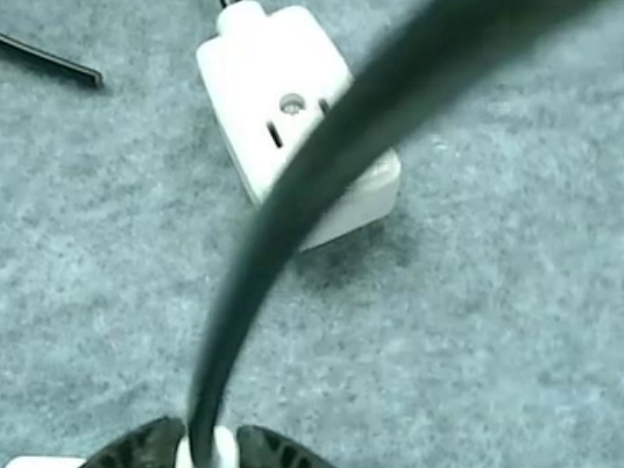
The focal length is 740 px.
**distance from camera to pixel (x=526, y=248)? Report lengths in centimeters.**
About 15.8 cm from the camera.

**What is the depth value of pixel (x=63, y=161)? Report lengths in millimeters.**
161 mm from the camera.

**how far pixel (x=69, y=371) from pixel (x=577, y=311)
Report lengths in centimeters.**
That's roughly 10.5 cm.

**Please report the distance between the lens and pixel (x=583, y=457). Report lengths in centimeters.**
Estimated at 14.7 cm.

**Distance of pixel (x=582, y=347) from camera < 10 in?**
yes

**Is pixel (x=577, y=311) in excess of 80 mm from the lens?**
yes

